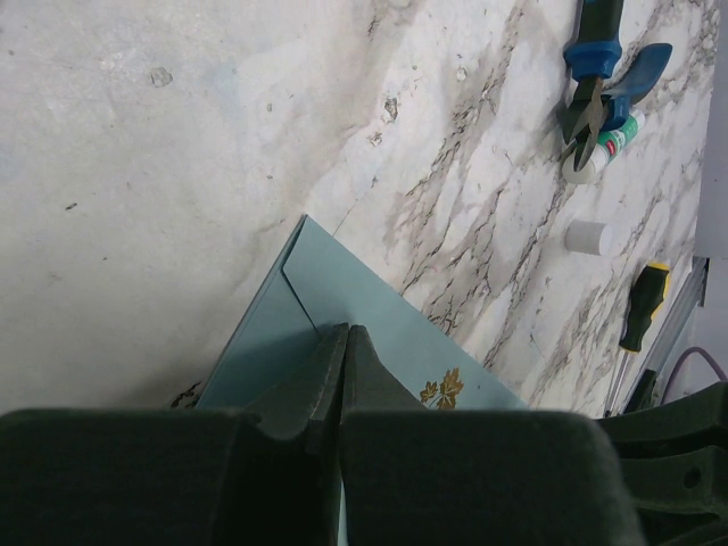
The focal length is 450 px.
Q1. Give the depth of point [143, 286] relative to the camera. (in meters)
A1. 0.106 m

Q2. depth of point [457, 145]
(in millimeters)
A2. 179 mm

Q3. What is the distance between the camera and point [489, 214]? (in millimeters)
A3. 207 mm

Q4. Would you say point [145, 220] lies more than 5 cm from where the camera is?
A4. yes

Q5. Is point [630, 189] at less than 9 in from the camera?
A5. no

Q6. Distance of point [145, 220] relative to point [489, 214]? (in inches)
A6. 5.9 in

